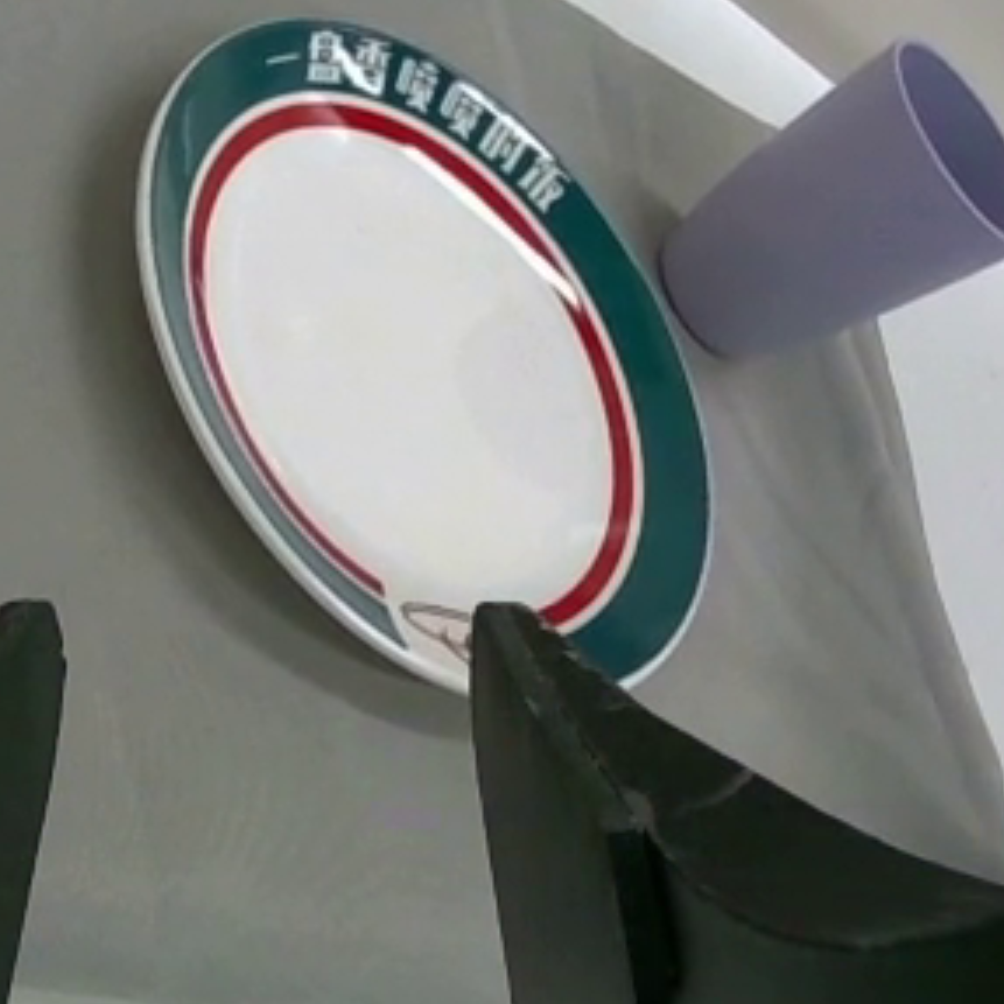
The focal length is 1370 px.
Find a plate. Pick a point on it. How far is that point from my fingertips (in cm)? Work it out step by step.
Where the fingertips would meet: pixel (284, 634), depth ≈ 14.9 cm
Plate: pixel (418, 344), depth ≈ 37.9 cm
Ahead = object depth − fingertip depth = 37.9 − 14.9 = 23.0 cm
Right of the fingertips ≈ 2.8 cm
Down from the fingertips ≈ -5.5 cm
Total distance = √(ahead² + right² + down²) = √(23.0² + 2.8² + (-5.5)²) = 23.8 cm
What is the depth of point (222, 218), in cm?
34.6
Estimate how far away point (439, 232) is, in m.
0.402
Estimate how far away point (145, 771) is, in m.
0.275
